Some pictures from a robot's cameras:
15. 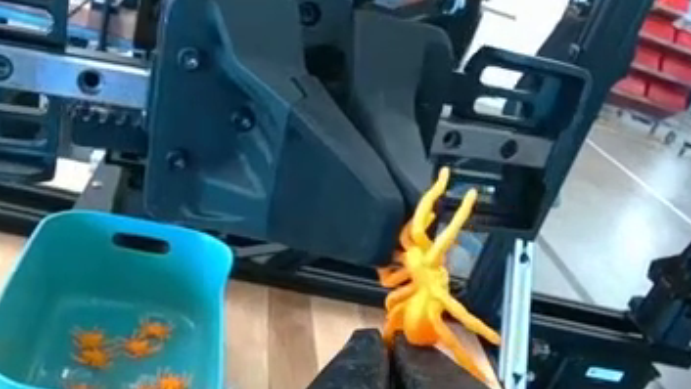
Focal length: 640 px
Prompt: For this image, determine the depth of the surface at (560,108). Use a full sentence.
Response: From the lens, the surface at (560,108) is about 20.4 centimetres away.

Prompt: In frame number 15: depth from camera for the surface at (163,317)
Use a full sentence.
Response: The surface at (163,317) lies at roughly 52.1 centimetres from the camera.

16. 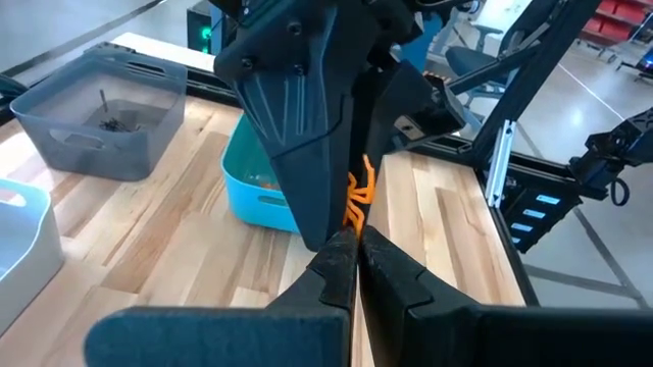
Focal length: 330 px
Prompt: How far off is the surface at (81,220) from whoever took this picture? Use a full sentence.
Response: As far as I can tell, the surface at (81,220) is 36.4 centimetres from the camera.

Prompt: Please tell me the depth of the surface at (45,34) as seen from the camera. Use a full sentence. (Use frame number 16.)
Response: The estimated depth of the surface at (45,34) from the camera is 235.6 centimetres.

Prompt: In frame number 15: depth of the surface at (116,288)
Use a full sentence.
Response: The surface at (116,288) appears at a camera distance of 51.8 centimetres.

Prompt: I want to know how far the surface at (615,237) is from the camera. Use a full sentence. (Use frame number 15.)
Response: The range from the camera to the surface at (615,237) is 347.9 centimetres.

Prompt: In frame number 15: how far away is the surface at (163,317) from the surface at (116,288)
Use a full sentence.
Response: Measured point to point, the surface at (116,288) and the surface at (163,317) are 4.6 centimetres apart.

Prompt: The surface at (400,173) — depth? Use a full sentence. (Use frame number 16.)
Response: As far as I can tell, the surface at (400,173) is 57.7 centimetres from the camera.

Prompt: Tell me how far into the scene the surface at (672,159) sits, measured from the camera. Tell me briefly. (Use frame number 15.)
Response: The camera depth at the surface at (672,159) is 548.5 centimetres.

